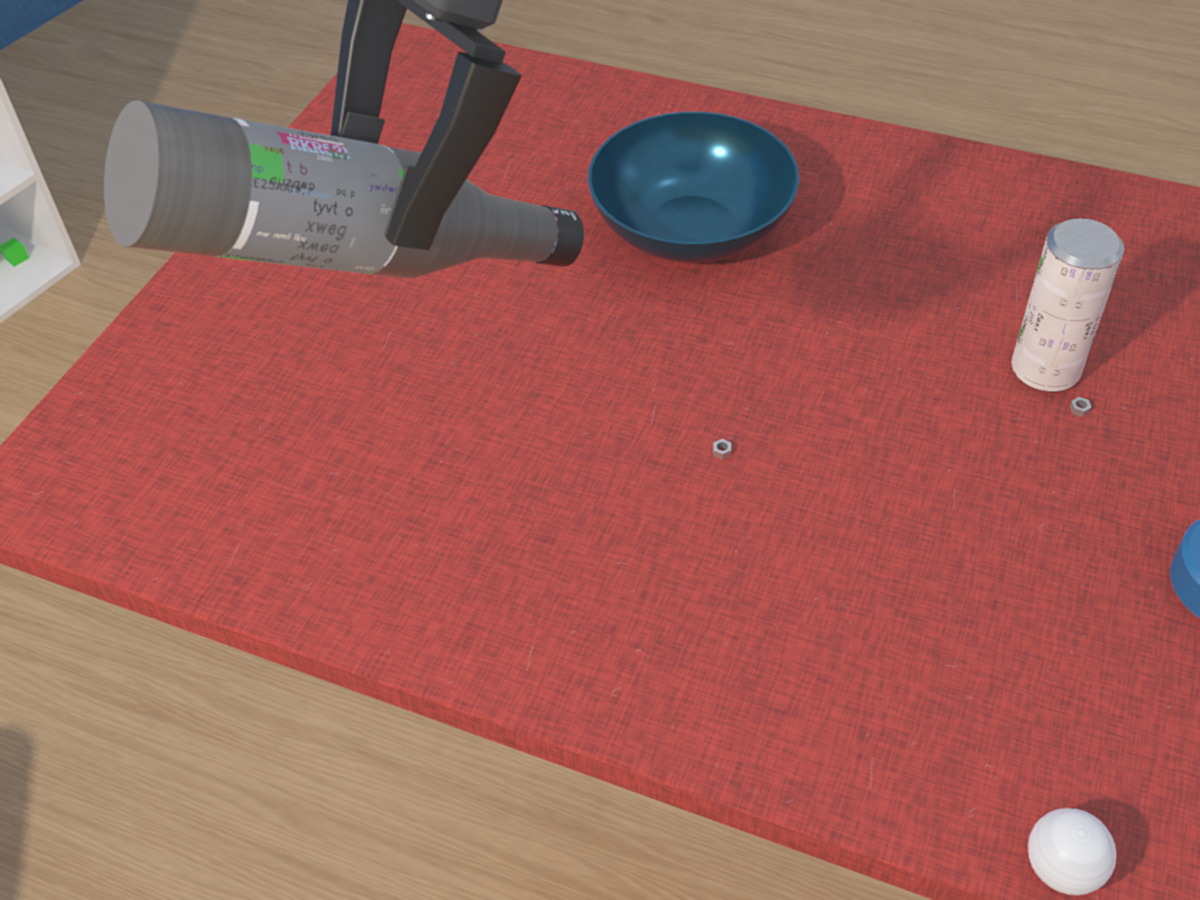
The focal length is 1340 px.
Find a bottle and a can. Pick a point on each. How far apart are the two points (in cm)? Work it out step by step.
Bottle: at (300, 199), depth ≈ 57.4 cm
Can: at (1066, 303), depth ≈ 96.6 cm
Offset in the image plane ≈ 46.3 cm
Depth offset = 96.6 - 57.4 = 39.2 cm
Total distance = sqrt(offset in the image plane^2 + depth offset^2) = sqrt(46.3^2 + 39.2^2) = 60.7 cm
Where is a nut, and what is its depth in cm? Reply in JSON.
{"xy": [722, 445], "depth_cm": 101.1}
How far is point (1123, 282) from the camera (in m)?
1.116
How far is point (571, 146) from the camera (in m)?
1.260
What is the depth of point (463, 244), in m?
0.640
